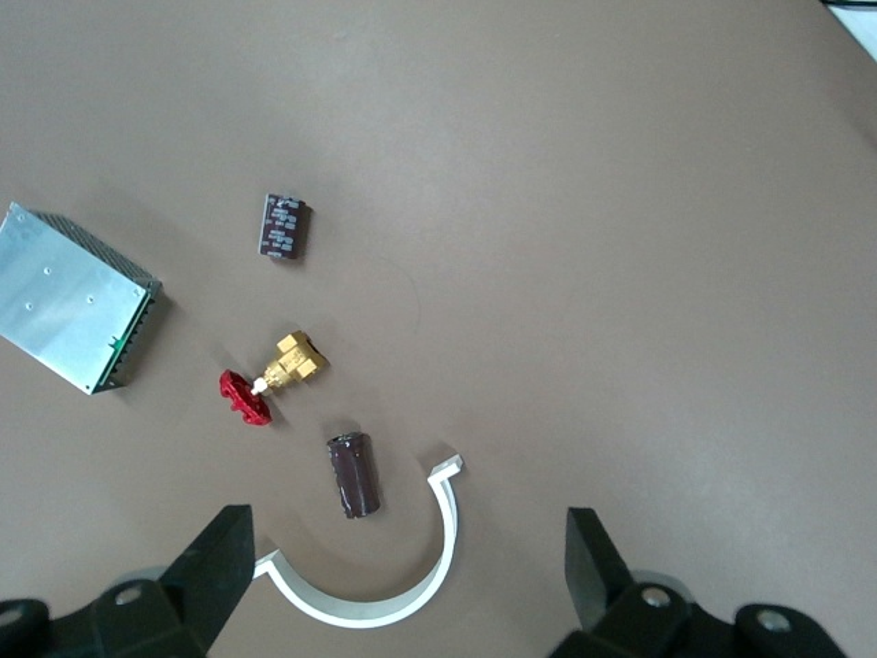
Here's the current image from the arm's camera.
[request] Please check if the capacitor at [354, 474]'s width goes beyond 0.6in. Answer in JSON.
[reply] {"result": true}
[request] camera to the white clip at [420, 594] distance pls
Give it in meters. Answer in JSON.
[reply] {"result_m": 0.42}
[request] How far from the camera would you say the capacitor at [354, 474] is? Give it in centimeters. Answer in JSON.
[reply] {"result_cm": 41}
